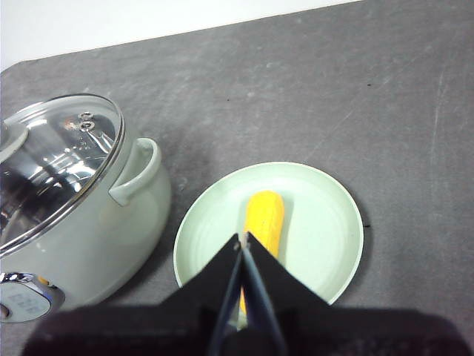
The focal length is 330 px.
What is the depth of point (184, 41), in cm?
78.1
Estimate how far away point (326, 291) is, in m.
0.309
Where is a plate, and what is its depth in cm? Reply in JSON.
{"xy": [321, 241], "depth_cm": 34.7}
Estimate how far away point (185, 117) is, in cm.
57.6
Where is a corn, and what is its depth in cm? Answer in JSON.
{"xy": [265, 208], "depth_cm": 35.0}
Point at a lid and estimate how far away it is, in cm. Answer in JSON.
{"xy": [61, 141], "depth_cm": 43.9}
